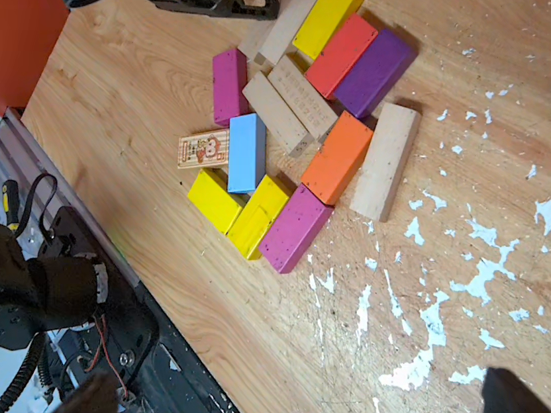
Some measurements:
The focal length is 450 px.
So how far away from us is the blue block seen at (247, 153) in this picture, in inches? The blue block seen at (247, 153) sits about 14.5 inches away.
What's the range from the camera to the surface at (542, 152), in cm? Approximately 25.8 centimeters.
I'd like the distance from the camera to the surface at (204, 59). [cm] I'd estimate 42.6 centimeters.
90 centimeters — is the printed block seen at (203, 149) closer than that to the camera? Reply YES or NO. YES
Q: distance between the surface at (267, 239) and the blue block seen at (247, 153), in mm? The distance is about 69 millimeters.
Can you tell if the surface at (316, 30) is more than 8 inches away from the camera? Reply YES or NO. YES
